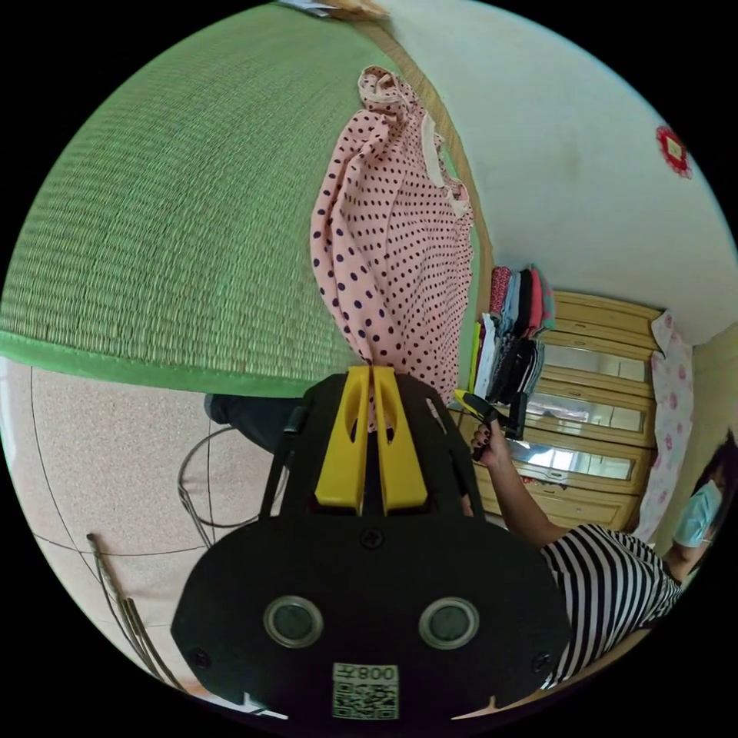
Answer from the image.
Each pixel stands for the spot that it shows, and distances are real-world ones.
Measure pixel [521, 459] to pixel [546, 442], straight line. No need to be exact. 1 ft
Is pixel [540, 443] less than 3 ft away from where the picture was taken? no
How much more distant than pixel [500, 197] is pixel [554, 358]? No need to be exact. 3 ft
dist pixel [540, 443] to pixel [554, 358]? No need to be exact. 3 ft
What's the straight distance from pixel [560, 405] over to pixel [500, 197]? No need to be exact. 7 ft
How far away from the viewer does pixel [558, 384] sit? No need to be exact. 6 ft
